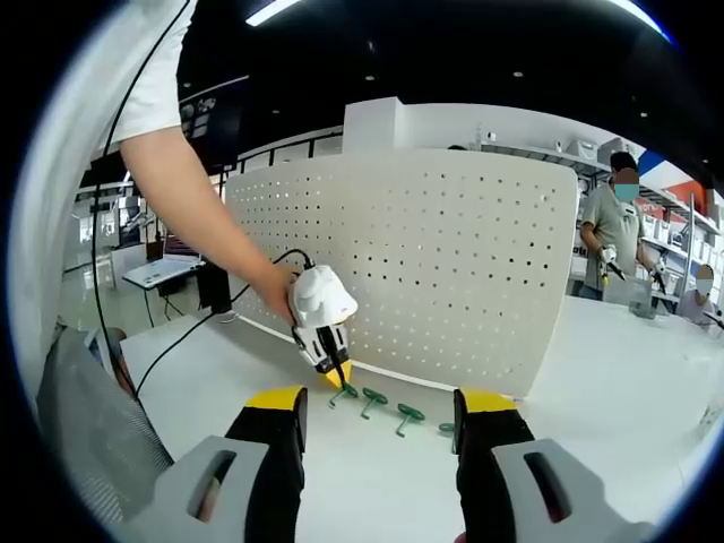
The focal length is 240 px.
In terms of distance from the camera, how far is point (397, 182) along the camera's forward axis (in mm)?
325

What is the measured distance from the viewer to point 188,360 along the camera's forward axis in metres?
0.361

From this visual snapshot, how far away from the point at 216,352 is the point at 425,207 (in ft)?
1.606

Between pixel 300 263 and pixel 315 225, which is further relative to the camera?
pixel 300 263

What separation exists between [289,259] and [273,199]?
0.127 metres

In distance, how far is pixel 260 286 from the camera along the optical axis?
1.011 feet

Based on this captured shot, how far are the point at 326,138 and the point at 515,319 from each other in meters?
4.187

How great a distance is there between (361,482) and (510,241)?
1.146 feet

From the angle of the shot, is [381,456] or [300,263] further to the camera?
[300,263]

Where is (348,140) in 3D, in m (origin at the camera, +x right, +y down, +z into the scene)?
(-0.329, -1.748, 2.690)

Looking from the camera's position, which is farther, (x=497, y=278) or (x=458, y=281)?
(x=458, y=281)

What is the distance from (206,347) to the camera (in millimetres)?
417

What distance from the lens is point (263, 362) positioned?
40.8 centimetres

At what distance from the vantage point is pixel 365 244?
36.8 cm

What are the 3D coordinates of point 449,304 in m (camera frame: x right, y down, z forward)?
(0.109, 0.040, 0.337)

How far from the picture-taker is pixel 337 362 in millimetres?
350

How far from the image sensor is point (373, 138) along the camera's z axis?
2549mm

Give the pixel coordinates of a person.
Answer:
[611,232]
